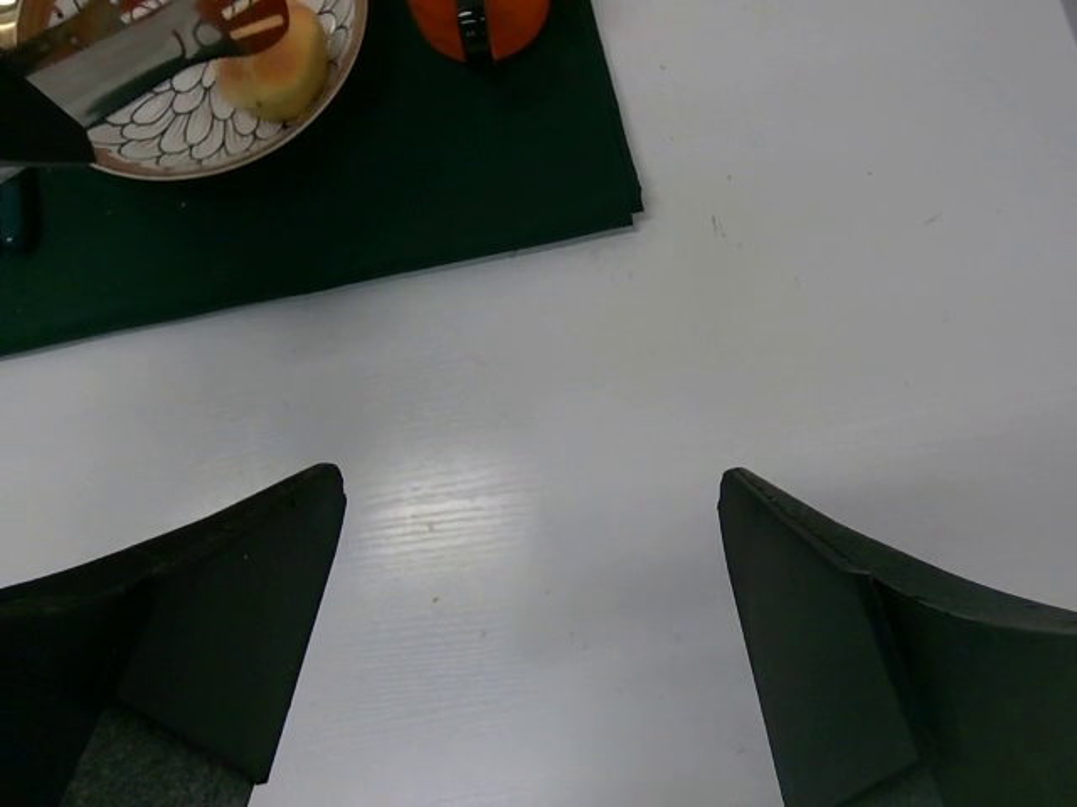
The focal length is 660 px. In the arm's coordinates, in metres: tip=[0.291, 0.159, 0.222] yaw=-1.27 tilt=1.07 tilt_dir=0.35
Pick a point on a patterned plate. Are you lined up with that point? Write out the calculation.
Patterned plate: at (180, 133)
Where the gripper would land if lowered vertically: (580, 510)
Gap right in the image ~ -0.234 m
Gap up in the image ~ 0.219 m
Image right, in the arm's axes = (cos(yaw), sin(yaw)) = (cos(-1.27), sin(-1.27)) = (0.296, -0.955)
Image up, in the arm's axes = (-sin(yaw), cos(yaw)) = (0.955, 0.296)
Move = gap right * image right + gap up * image up = -0.234 * (0.296, -0.955) + 0.219 * (0.955, 0.296) = (0.140, 0.288) m
Target = tip + move = (0.291, 0.159) + (0.140, 0.288) = (0.431, 0.447) m
Distance to move = sqrt(0.140**2 + 0.288**2) = 0.320 m
Lined up (within 0.02 m)? 0.320 >= 0.02, so no
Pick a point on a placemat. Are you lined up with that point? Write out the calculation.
Placemat: at (440, 160)
Where the gripper would land if lowered vertically: (580, 510)
Gap right in the image ~ -0.079 m
Gap up in the image ~ 0.199 m
Image right, in the arm's axes = (cos(yaw), sin(yaw)) = (cos(-1.27), sin(-1.27)) = (0.296, -0.955)
Image up, in the arm's axes = (-sin(yaw), cos(yaw)) = (0.955, 0.296)
Move = gap right * image right + gap up * image up = -0.079 * (0.296, -0.955) + 0.199 * (0.955, 0.296) = (0.167, 0.134) m
Target = tip + move = (0.291, 0.159) + (0.167, 0.134) = (0.458, 0.293) m
Distance to move = sqrt(0.167**2 + 0.134**2) = 0.214 m
Lined up (within 0.02 m)? 0.214 >= 0.02, so no
